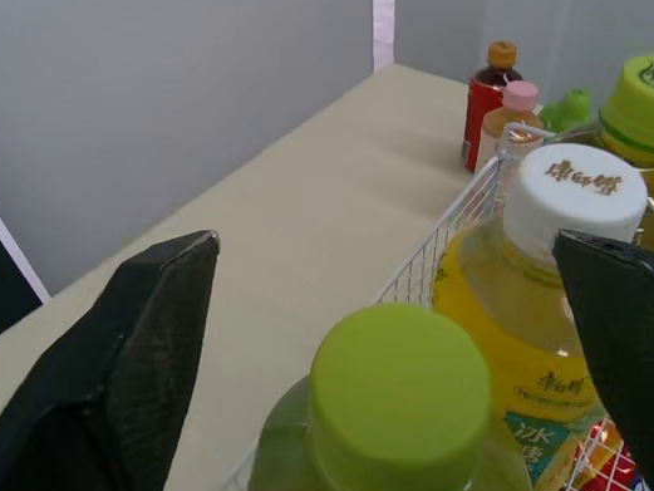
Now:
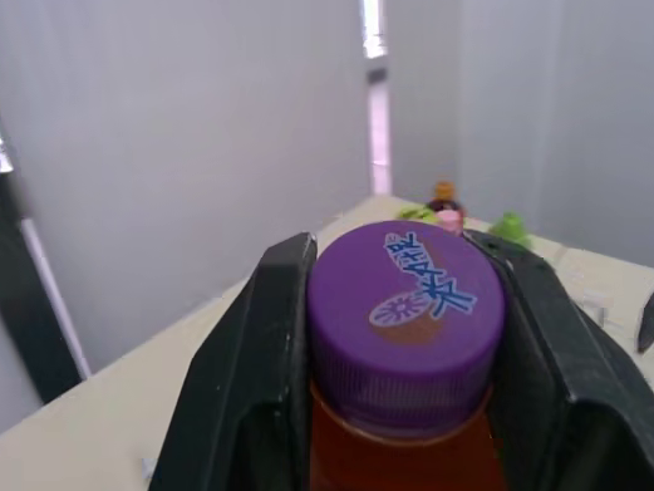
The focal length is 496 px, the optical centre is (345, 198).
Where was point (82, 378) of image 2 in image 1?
[40, 302]
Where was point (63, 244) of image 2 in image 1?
out of view
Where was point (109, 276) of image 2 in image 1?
[58, 174]
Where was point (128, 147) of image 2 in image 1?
out of view
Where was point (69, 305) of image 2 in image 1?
[6, 212]
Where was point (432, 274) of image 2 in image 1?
moved
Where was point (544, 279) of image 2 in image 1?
on the gripper
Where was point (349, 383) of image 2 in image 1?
on the gripper
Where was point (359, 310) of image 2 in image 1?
moved
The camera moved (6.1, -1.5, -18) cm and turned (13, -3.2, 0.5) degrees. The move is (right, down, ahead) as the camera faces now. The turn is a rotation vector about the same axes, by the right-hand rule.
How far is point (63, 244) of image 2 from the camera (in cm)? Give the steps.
Match in image 1: out of view, so can't triangulate
Depth by eye ~ 71.3 cm
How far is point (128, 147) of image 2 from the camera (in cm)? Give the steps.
Match in image 1: out of view, so can't triangulate
Depth by eye ~ 75.7 cm
